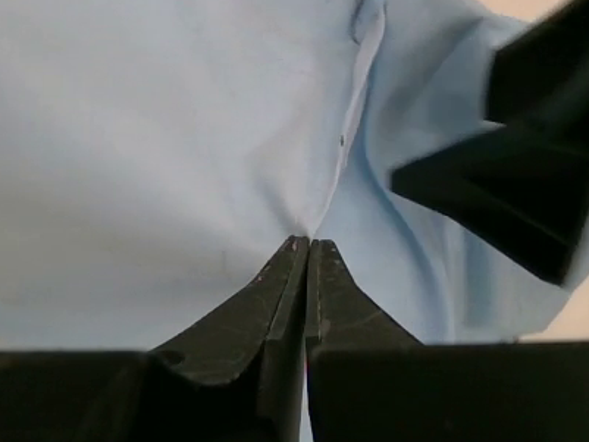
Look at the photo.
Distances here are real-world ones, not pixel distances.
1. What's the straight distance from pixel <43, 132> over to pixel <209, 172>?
76 mm
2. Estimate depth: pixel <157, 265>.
267 mm
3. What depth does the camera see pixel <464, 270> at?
301 mm
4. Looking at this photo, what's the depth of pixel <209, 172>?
272 mm
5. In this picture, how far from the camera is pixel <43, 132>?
263 mm
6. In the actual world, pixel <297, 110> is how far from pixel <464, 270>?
122 mm
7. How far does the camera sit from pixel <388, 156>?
296 mm
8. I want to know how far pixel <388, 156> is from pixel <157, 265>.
126 mm
